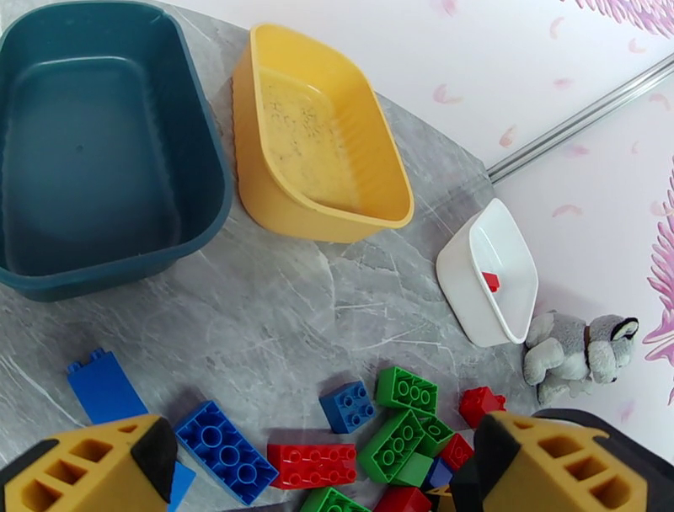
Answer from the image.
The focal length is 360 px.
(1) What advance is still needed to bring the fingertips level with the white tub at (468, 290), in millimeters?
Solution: 269 mm
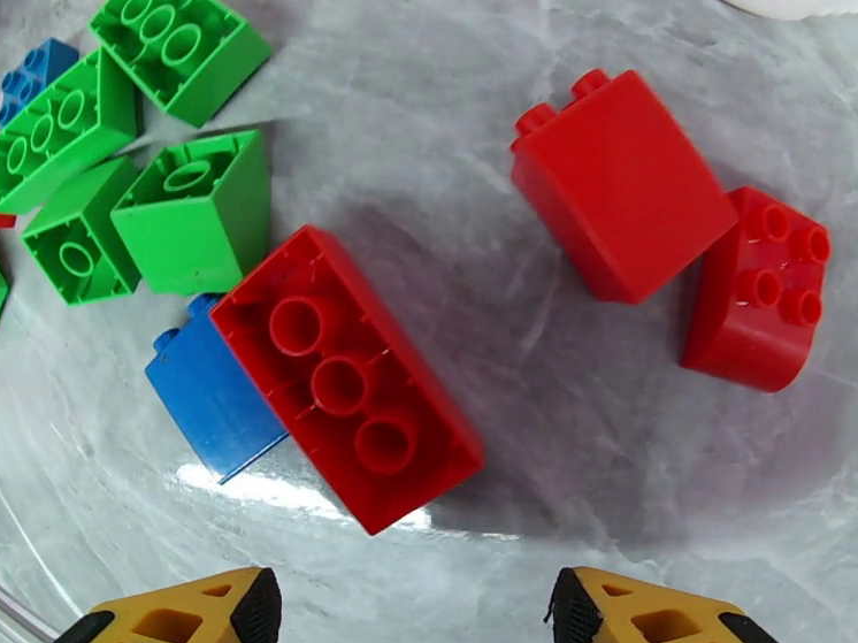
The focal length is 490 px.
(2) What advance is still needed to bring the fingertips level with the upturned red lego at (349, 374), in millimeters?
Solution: 34 mm
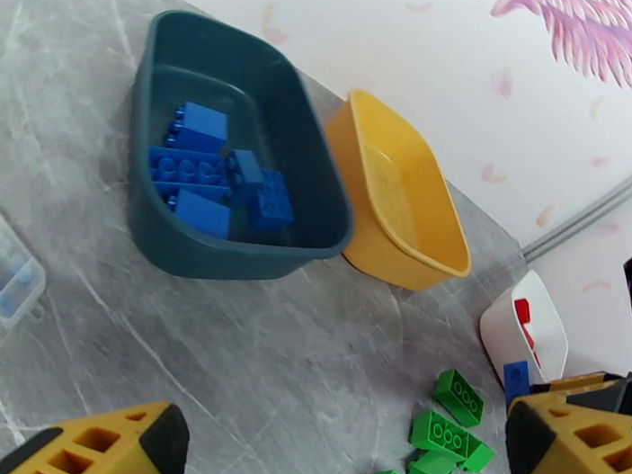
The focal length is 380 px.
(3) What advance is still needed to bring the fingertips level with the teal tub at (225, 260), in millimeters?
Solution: 121 mm
